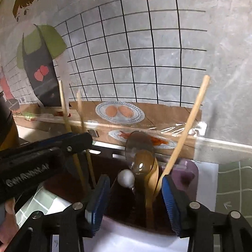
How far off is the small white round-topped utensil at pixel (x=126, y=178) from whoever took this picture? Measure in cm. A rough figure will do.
17 cm.
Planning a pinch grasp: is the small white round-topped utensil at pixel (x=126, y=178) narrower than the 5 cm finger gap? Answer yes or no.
Yes.
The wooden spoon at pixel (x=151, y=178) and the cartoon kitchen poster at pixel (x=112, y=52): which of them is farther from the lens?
The cartoon kitchen poster.
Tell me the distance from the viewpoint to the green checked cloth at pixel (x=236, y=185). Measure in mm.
207 mm.
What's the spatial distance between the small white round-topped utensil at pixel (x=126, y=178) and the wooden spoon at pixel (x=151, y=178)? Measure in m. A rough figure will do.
0.03 m.
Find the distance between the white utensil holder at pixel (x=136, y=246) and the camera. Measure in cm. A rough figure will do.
18 cm.
